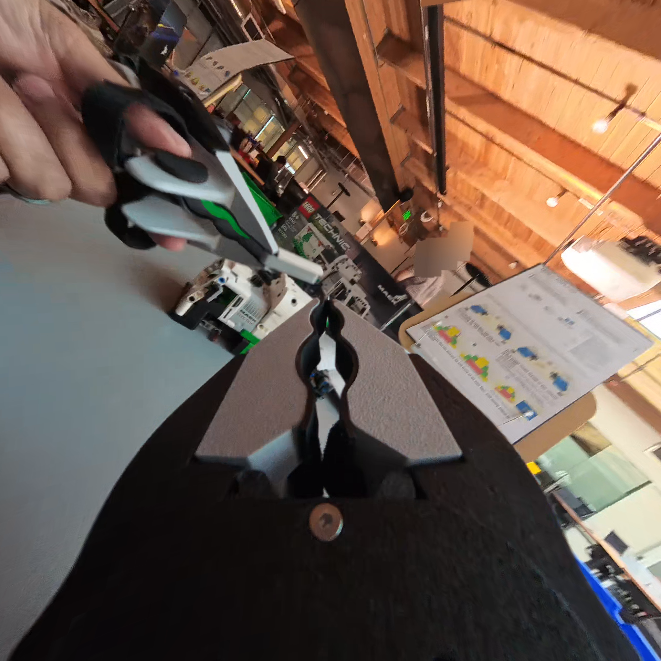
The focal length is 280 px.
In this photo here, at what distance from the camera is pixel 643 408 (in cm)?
467.8

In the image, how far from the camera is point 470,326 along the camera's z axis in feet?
2.021

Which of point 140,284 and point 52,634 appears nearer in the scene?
point 52,634

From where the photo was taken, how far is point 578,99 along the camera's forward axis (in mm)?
2655

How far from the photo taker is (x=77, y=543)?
11.0 centimetres

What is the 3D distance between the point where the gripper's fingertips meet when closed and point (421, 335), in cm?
50.1

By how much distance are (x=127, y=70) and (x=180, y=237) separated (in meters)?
0.098

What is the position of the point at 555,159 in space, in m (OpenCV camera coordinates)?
(2.478, -1.879, 3.054)

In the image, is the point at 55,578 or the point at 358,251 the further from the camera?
the point at 358,251

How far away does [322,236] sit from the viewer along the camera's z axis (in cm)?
64.0

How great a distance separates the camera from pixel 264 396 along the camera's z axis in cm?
7.9

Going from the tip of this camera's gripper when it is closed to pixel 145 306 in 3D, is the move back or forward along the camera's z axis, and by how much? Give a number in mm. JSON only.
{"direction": "forward", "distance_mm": 86}

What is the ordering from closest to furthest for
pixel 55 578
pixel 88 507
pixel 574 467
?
pixel 55 578 → pixel 88 507 → pixel 574 467

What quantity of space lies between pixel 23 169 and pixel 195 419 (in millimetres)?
147

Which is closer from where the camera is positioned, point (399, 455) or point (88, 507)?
point (399, 455)

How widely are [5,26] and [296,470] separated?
0.276 meters

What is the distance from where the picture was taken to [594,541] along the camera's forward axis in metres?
4.164

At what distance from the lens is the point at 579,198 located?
11.301 ft

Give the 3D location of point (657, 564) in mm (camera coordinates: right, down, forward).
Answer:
(5057, 3617, 4294)

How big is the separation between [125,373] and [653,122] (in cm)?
391.4

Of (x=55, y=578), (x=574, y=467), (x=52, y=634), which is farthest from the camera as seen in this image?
(x=574, y=467)

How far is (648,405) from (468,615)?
23.366 feet

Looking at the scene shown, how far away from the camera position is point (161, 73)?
155 millimetres

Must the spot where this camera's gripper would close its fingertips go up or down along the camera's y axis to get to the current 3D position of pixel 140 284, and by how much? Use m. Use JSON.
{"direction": "up", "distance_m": 0.027}

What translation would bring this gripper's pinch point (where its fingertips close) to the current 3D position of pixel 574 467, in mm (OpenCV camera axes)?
(4241, 2404, 4676)

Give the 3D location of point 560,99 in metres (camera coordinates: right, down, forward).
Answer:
(2.316, -2.330, 2.795)

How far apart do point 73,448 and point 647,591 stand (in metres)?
5.805
